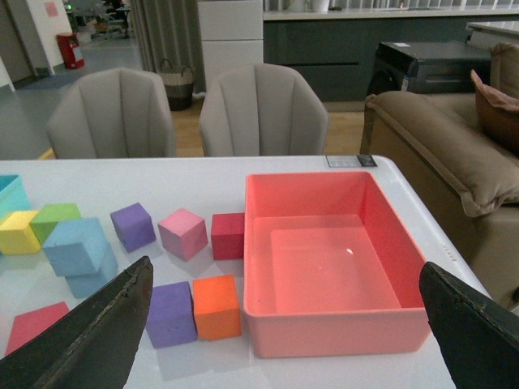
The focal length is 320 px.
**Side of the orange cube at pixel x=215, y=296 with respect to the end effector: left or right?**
left

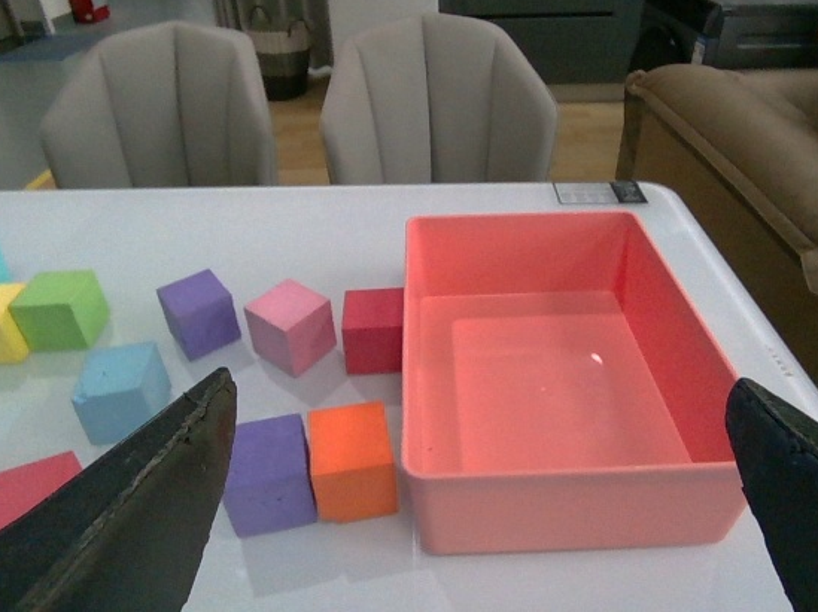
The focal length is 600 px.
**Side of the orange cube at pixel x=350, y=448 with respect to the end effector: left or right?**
left

